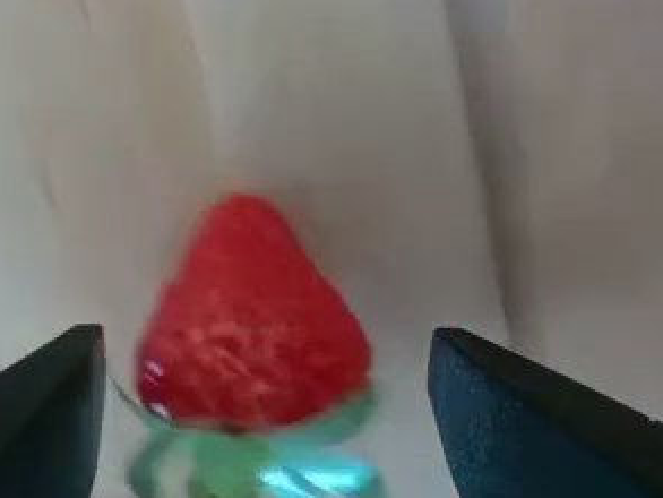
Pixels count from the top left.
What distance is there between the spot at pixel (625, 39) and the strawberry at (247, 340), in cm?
Around 6.6 cm
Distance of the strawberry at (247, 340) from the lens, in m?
Around 0.096 m
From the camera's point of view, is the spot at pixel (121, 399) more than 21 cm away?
No
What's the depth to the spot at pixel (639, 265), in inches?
Around 4.7 in
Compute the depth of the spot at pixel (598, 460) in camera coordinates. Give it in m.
Around 0.073 m
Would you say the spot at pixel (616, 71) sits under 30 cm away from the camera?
Yes
